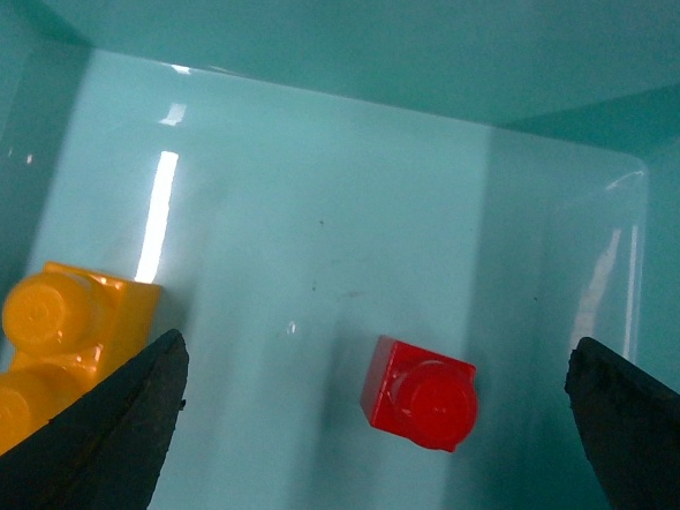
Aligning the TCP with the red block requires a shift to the right.
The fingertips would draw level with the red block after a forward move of 2.5 cm.
